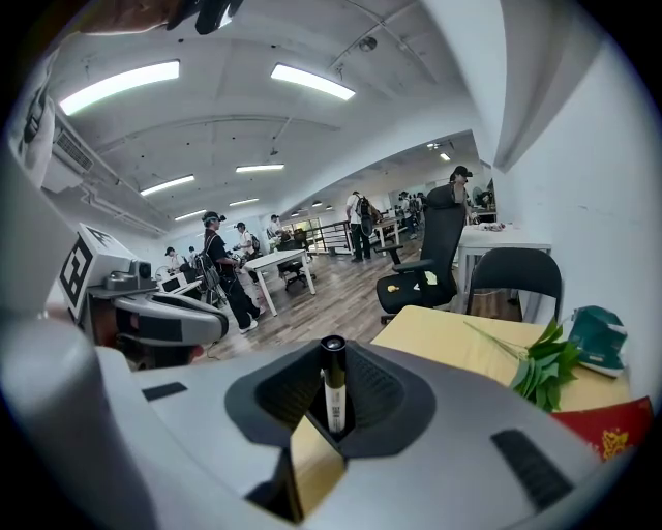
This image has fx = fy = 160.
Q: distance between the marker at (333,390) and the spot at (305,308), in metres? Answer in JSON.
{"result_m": 2.263}
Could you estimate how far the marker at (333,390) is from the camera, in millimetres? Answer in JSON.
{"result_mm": 106}
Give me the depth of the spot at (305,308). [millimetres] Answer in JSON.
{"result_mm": 2263}
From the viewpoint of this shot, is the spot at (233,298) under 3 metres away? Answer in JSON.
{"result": true}
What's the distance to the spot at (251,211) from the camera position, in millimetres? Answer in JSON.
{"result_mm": 5830}
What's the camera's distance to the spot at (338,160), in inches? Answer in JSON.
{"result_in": 144.7}
